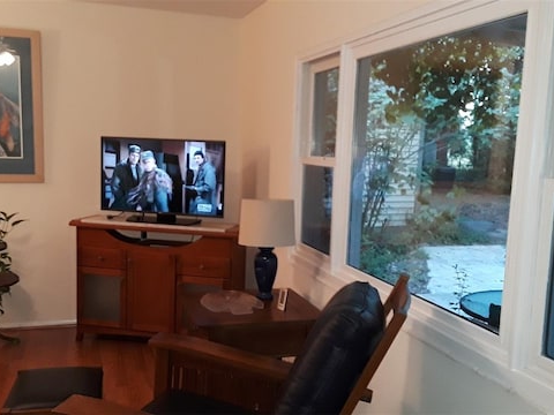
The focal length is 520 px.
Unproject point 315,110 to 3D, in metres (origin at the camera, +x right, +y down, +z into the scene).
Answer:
(0.21, -0.54, 2.86)

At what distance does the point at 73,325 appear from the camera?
385 cm

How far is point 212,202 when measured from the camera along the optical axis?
3.46 m

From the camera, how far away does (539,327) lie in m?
1.41

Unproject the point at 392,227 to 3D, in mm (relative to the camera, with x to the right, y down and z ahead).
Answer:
(494, 86, 2228)

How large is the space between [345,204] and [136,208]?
1.67m

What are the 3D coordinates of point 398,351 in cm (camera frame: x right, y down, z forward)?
(46, 54, 196)

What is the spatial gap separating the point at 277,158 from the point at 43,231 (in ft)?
6.16

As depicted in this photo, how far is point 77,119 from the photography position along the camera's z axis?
3748 mm

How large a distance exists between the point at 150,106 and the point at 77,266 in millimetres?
1310

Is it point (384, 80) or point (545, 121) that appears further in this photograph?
point (384, 80)

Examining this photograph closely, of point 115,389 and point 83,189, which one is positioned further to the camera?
point 83,189

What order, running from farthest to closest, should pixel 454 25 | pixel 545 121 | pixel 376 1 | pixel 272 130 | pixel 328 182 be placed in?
1. pixel 272 130
2. pixel 328 182
3. pixel 376 1
4. pixel 454 25
5. pixel 545 121

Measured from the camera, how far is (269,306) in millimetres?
2415

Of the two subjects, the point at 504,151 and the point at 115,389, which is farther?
the point at 115,389

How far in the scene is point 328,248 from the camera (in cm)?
273

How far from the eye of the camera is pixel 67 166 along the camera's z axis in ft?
12.3

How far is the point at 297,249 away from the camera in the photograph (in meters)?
2.98

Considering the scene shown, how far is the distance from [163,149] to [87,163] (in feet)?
2.50

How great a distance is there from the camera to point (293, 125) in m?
2.97

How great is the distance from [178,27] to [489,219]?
2986mm

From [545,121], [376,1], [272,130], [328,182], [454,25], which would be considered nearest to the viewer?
[545,121]

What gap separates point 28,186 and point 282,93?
1993 mm
